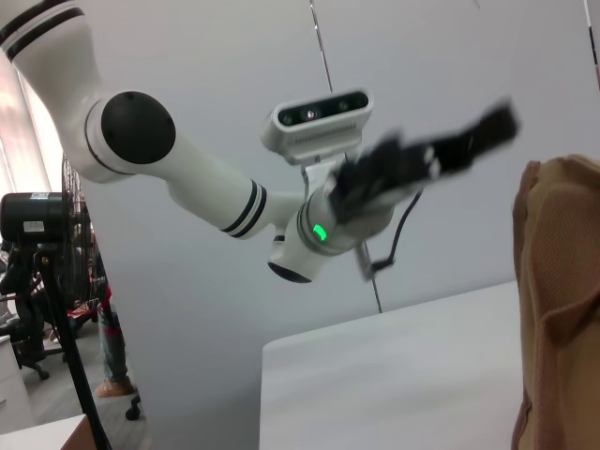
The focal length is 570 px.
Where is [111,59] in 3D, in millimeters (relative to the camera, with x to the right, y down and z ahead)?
(-279, -239, 821)

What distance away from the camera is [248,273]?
2.802 ft

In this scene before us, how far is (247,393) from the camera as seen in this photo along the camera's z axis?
867 mm

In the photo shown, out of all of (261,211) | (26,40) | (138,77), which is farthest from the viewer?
(138,77)

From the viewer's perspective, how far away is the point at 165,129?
1.467ft

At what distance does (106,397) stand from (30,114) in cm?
241.7

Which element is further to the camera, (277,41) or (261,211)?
(277,41)

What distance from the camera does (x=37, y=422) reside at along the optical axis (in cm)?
269.0

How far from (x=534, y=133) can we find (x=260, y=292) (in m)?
0.481

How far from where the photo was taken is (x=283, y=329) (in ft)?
2.832

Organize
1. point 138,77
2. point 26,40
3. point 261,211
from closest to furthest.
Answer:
point 26,40, point 261,211, point 138,77

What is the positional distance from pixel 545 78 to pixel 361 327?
46.6cm

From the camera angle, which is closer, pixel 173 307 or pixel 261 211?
pixel 261 211

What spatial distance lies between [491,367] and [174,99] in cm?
56.1

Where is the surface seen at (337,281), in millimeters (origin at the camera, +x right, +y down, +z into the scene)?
(47, 85, 864)

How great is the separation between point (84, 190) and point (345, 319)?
430 millimetres

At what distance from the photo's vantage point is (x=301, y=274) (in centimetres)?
53.3

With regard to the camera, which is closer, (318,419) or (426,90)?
(318,419)

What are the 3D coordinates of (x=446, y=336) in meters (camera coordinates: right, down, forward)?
(0.171, 0.134, 0.692)

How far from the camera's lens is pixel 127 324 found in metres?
0.849

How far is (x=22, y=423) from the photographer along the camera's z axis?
2574 millimetres

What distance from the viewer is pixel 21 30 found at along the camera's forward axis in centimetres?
42.1

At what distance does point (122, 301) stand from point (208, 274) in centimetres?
13.2
